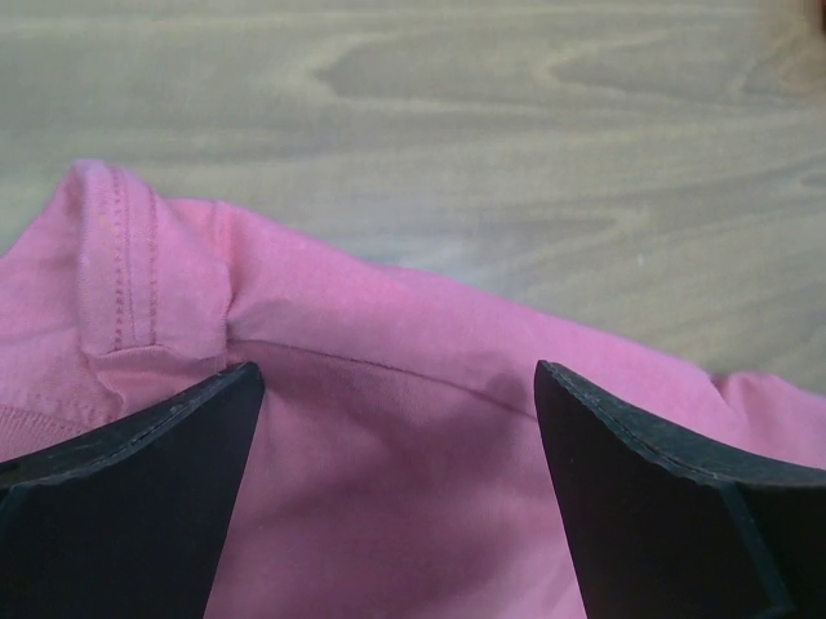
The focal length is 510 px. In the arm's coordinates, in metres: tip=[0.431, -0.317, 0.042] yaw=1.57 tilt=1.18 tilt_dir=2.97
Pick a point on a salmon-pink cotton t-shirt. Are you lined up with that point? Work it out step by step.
Salmon-pink cotton t-shirt: pixel (396, 495)
Going straight down, the gripper lands at: (381, 378)
Gap right in the picture ~ 0.008 m
Gap up in the picture ~ -0.037 m
Picture right, in the arm's axes = (cos(yaw), sin(yaw)) = (cos(1.57), sin(1.57)) = (0.001, 1.000)
Picture up, in the arm's axes = (-sin(yaw), cos(yaw)) = (-1.000, 0.001)
Move = gap right * picture right + gap up * picture up = 0.008 * (0.001, 1.000) + (-0.037) * (-1.000, 0.001) = (0.037, 0.008) m
Goal = tip + move = (0.431, -0.317) + (0.037, 0.008) = (0.468, -0.309) m
Distance to move = sqrt(0.037**2 + 0.008**2) = 0.038 m
Lined up (within 0.02 m)? 0.038 >= 0.02, so no
